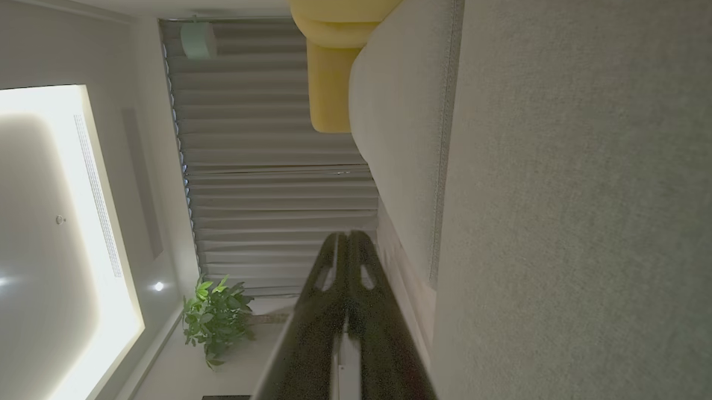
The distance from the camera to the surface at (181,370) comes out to 313.9 centimetres.
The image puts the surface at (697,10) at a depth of 12.2 centimetres.
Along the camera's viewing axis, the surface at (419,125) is 61.6 centimetres out.
